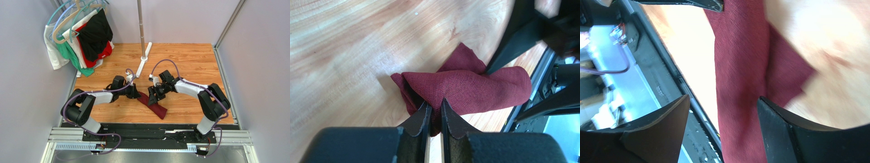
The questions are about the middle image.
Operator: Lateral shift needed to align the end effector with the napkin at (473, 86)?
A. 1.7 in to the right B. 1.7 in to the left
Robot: A.
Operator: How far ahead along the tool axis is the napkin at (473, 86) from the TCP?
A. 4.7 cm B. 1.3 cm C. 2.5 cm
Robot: C.
